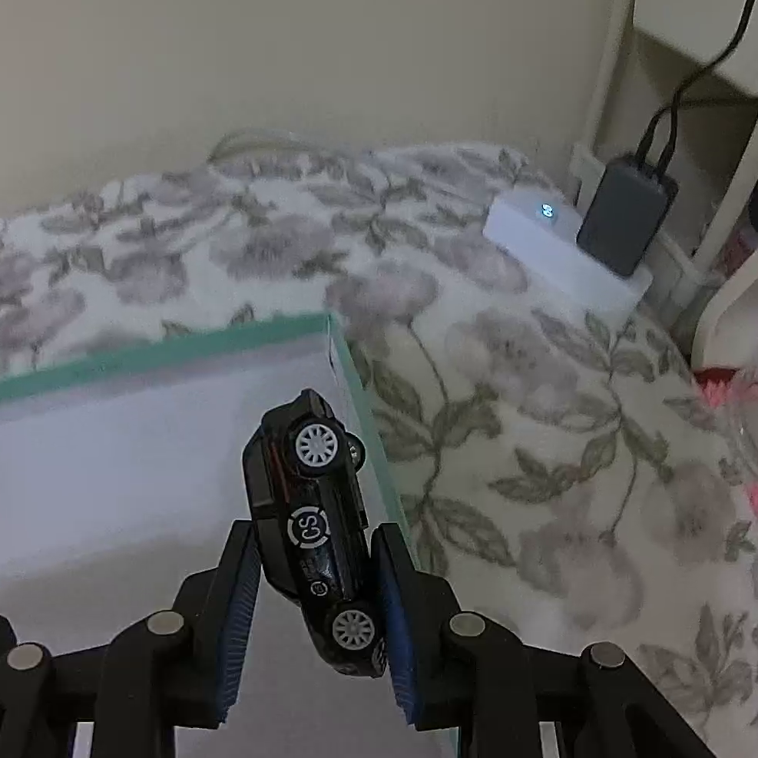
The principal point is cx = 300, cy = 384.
[request] Express the location of the black toy car relative to the camera as a 3D vector in millimetres, with the axes being x right, y down, z forward.
[reply] -2, 12, 108
[request] Hey, could you tell me where the dark charger sits relative to the gripper camera? Give me x, y, z in millimetres, with the axes defined as x right, y down, z forward.
[reply] 177, -116, 197
